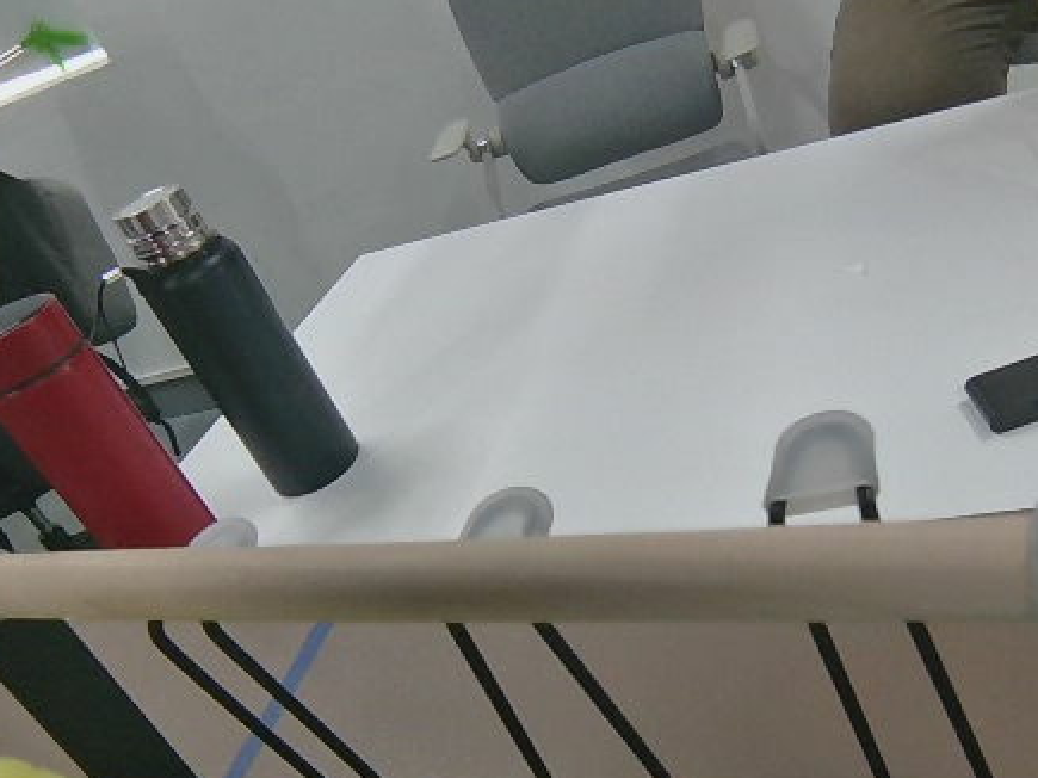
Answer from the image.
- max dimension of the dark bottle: 0.231 m.
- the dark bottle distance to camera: 0.727 m.
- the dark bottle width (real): 0.069 m.
